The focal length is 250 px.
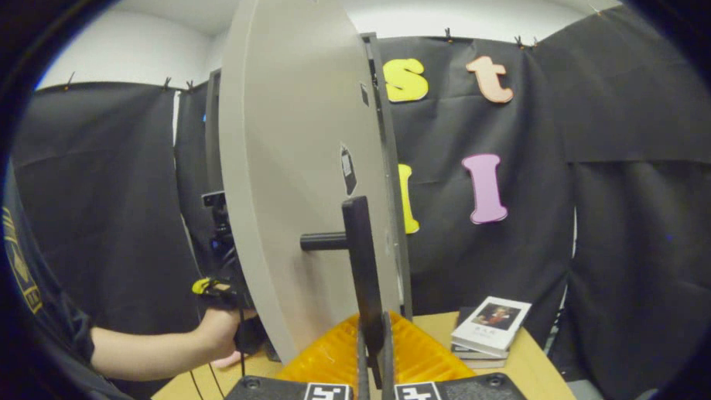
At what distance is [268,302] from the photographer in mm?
107

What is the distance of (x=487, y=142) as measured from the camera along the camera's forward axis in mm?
767

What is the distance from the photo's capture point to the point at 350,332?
11.4 cm

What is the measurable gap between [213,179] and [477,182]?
2.562ft

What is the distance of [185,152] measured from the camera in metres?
0.901

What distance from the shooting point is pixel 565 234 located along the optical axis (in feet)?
2.275

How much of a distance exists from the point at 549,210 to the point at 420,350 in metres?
0.922

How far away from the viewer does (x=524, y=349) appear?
434 mm

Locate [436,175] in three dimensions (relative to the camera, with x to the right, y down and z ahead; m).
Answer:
(0.277, -0.100, 0.821)

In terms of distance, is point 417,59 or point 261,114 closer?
point 261,114

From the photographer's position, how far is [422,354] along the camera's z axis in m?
0.088

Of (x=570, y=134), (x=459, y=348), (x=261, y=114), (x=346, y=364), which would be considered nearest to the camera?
(x=346, y=364)

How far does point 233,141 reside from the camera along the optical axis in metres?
0.102

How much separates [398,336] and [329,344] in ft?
0.115

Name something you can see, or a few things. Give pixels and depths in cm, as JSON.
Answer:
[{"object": "beige cabinet door", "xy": [284, 190], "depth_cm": 12.7}, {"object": "wooden table", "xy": [538, 375], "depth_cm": 31.9}]

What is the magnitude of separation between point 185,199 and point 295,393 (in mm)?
1119

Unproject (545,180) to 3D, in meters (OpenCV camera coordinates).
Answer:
(0.683, -0.097, 0.713)

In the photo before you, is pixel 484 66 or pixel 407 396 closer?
pixel 407 396
